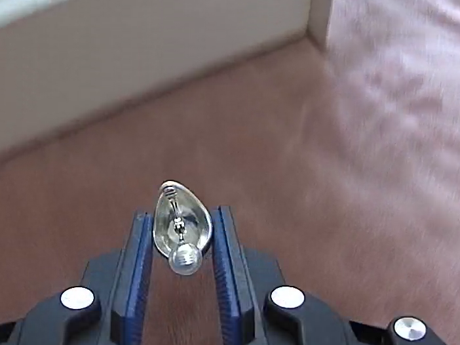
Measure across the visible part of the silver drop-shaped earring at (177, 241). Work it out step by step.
Actual size ≈ 2.4 cm
Edges: (170, 268), (191, 192)
Apparent size = √((191 − 170)² + (268 − 192)²) = 79 px
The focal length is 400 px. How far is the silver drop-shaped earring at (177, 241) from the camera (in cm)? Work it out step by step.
Depth = focal length × actual size ÷ apparent size = 400 × 2.4 ÷ 79 = 12.2 cm
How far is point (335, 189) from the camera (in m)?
0.208
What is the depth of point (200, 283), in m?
0.183
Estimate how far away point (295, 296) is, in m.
0.077
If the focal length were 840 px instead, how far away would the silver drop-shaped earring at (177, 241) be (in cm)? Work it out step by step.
Depth = focal length × actual size ÷ apparent size = 840 × 2.4 ÷ 79 = 25.5 cm
